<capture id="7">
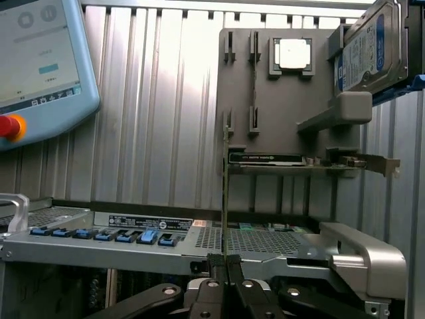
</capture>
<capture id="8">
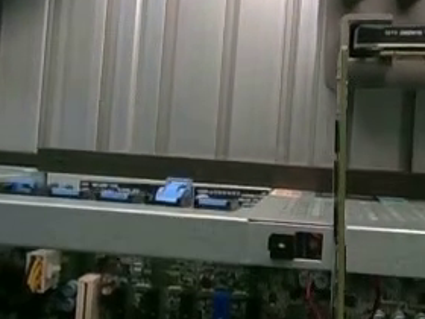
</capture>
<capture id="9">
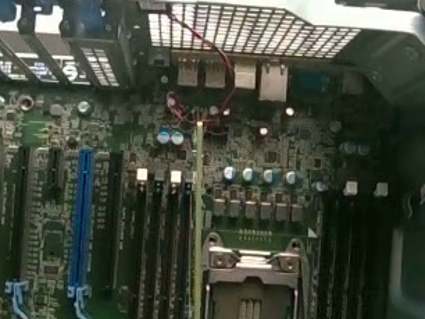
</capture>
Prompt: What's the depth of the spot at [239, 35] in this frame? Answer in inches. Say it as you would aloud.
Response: twelve inches

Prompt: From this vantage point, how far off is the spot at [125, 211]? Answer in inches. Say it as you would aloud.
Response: fourteen inches

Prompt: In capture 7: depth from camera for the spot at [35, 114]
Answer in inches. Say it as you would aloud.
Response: fourteen inches

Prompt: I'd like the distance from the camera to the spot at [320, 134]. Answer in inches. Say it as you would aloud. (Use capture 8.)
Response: fifteen inches

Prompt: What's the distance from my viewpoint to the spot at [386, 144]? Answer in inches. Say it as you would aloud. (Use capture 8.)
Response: fifteen inches

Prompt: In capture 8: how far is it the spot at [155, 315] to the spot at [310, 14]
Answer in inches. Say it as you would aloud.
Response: eight inches

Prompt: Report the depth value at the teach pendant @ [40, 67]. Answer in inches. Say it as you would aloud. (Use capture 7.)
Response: fourteen inches

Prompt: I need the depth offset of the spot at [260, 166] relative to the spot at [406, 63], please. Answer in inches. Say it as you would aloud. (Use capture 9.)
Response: four inches

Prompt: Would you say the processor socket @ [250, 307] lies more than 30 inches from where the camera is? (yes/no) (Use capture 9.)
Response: no

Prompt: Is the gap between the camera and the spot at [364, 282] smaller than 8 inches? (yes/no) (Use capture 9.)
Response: no

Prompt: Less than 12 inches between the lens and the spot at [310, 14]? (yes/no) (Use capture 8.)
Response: no

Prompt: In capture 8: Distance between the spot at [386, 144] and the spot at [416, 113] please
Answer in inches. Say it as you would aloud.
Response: one inch

